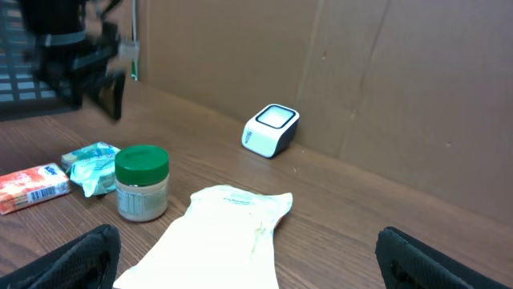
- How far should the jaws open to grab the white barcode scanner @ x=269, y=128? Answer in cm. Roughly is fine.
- 11 centimeters
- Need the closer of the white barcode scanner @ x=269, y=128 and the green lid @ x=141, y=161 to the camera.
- the green lid
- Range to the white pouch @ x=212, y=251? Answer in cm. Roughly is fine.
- 29 centimeters
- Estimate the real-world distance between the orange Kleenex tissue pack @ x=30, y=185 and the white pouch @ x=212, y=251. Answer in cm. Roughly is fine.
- 26 centimeters
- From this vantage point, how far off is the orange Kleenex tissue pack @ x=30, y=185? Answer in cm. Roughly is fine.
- 34 centimeters
